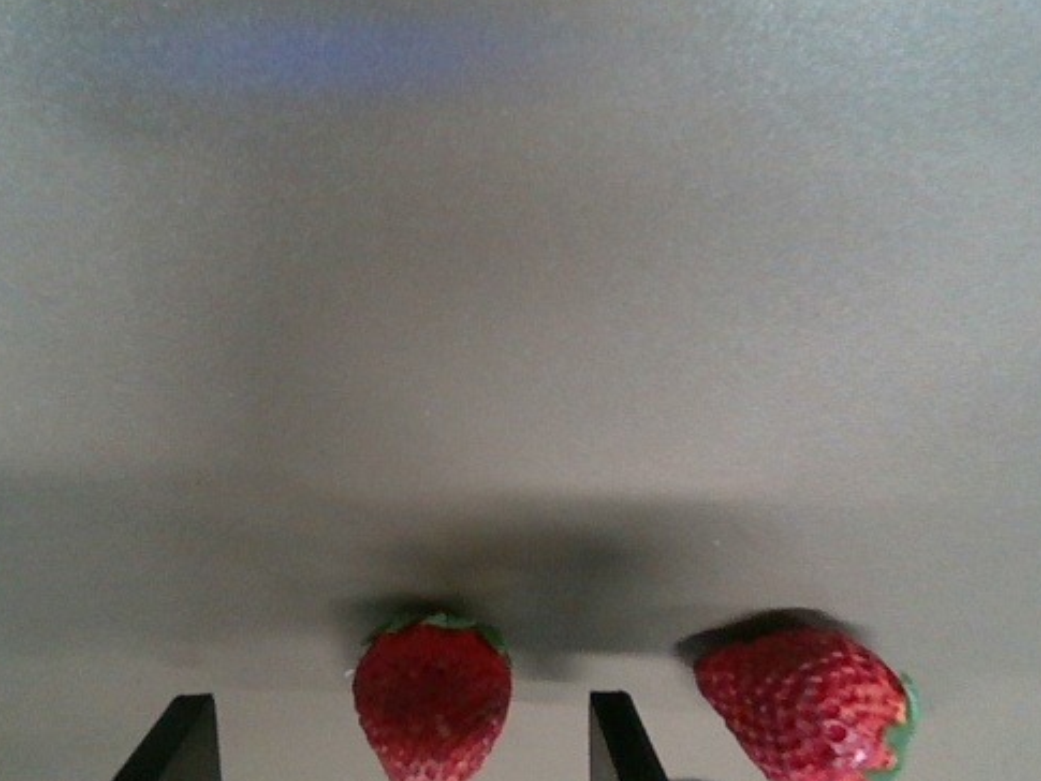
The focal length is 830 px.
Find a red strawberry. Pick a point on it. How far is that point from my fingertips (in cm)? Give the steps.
Where the fingertips would meet: pixel (403, 724), depth ≈ 16.4 cm
Red strawberry: pixel (432, 681), depth ≈ 15.5 cm
Forward = object depth - fingertip depth = 15.5 - 16.4 = -0.9 cm
Right of the fingertips ≈ 0.6 cm
Down from the fingertips ≈ -1.1 cm
Total distance = sqrt(forward^2 + right^2 + down^2) = sqrt((-0.9)^2 + 0.6^2 + (-1.1)^2) = 1.5 cm
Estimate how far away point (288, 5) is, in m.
0.12
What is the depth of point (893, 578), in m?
0.16
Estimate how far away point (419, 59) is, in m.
0.12
